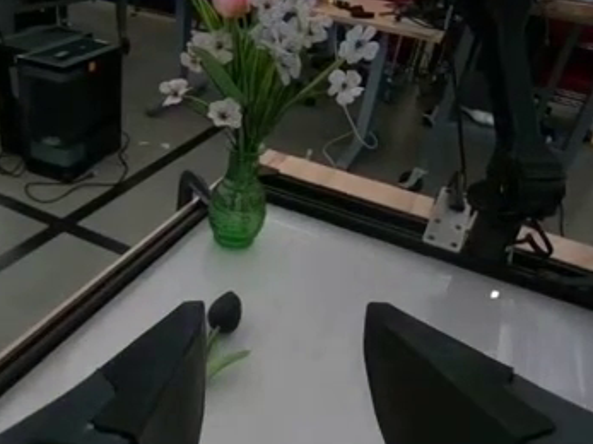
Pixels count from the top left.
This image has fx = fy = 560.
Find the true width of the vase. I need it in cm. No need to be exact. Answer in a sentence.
That'd be about 7 centimeters.
